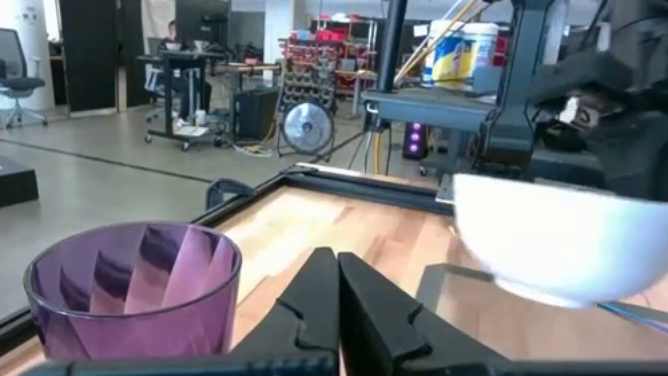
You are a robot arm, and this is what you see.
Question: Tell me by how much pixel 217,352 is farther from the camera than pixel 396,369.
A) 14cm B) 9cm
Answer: A

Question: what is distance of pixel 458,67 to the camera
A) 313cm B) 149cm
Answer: B

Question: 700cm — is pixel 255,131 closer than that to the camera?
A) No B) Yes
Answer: B

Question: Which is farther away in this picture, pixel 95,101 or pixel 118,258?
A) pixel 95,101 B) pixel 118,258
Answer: A

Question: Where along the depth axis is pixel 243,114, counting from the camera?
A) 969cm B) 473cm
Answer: B

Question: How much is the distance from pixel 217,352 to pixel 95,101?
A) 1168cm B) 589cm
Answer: B

